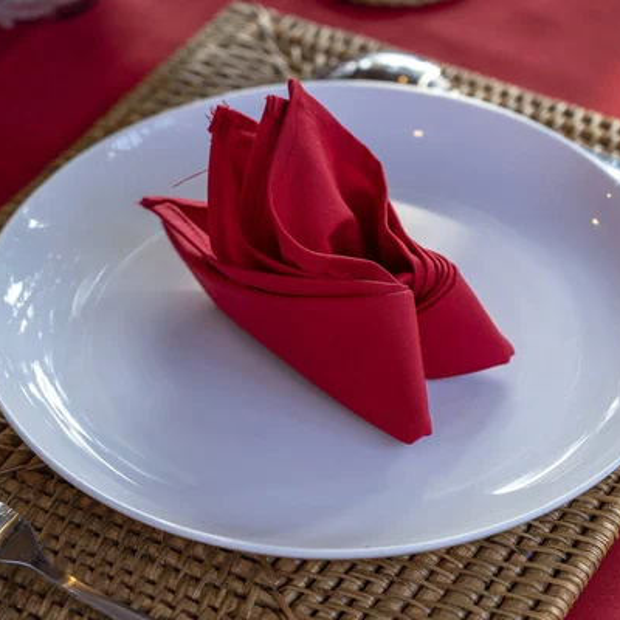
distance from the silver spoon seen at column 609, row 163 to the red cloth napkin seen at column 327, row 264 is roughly 189mm
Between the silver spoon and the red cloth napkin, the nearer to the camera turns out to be the red cloth napkin.
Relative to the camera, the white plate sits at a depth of 601mm.
